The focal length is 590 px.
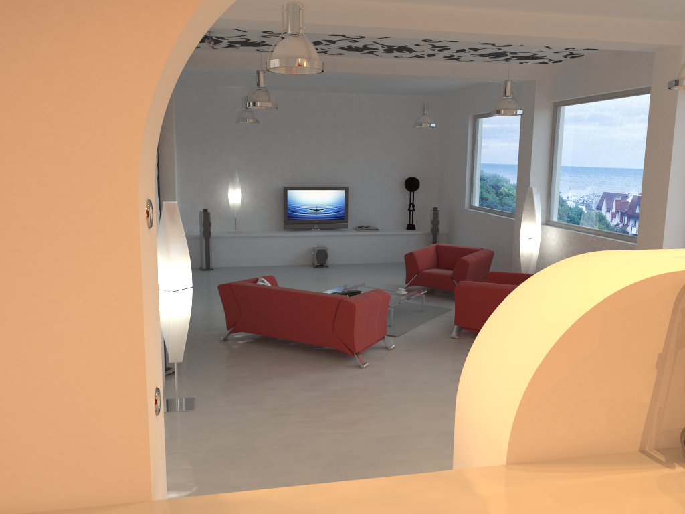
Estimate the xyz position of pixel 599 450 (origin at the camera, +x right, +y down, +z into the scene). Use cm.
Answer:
(102, 77, 236)

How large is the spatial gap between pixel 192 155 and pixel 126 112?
1050cm

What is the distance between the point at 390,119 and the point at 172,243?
28.2 ft

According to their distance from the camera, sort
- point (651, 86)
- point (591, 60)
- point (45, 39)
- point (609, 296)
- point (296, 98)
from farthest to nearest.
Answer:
point (296, 98) → point (591, 60) → point (651, 86) → point (609, 296) → point (45, 39)

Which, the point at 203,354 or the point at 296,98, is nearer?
the point at 203,354

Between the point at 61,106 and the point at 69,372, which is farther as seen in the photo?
the point at 69,372

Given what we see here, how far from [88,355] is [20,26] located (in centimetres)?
100

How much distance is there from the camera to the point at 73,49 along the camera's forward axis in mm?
1739

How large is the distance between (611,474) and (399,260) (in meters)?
10.3

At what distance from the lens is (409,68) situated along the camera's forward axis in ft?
26.9

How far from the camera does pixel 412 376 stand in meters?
5.96

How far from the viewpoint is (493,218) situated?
34.4ft

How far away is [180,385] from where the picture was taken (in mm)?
5666

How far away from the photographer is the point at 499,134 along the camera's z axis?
10467 millimetres

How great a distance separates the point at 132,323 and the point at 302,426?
3.16 m

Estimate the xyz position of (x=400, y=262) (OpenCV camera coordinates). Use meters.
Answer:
(1.22, 0.11, 12.54)

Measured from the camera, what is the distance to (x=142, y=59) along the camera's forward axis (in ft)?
5.85

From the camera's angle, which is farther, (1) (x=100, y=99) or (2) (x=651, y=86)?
(2) (x=651, y=86)

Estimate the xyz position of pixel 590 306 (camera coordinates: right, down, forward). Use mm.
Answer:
(941, 187, 2253)

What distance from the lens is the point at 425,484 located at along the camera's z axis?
2.13m

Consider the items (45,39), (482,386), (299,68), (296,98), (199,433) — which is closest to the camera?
(45,39)

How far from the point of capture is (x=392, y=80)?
10.3 metres

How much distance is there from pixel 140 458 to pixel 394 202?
1125 cm
